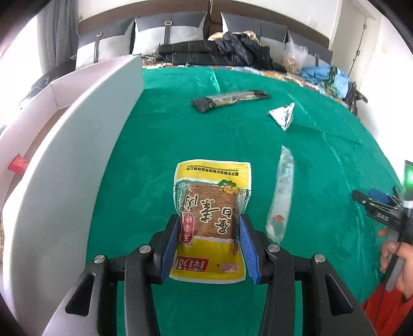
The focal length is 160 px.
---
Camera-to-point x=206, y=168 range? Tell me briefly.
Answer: Roughly 125 millimeters from the viewpoint.
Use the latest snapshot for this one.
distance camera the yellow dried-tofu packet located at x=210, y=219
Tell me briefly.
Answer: About 109 millimeters.
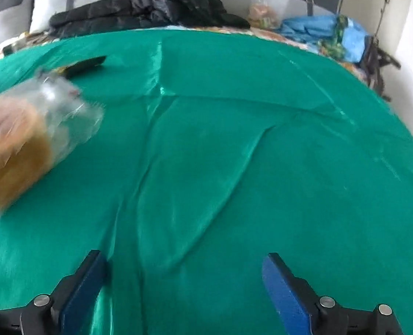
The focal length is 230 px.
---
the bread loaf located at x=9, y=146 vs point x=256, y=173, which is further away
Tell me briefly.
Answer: Point x=256, y=173, by depth.
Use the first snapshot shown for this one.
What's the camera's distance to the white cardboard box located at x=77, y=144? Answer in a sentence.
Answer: The white cardboard box located at x=77, y=144 sits about 120 millimeters away.
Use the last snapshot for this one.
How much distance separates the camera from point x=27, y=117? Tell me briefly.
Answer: 112 millimeters from the camera.
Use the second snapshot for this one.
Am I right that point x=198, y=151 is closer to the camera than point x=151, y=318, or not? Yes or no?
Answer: no
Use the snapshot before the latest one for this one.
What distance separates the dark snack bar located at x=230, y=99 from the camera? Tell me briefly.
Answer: Around 302 millimeters.
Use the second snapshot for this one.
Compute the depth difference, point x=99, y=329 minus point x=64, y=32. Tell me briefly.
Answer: Estimated -574 millimeters.
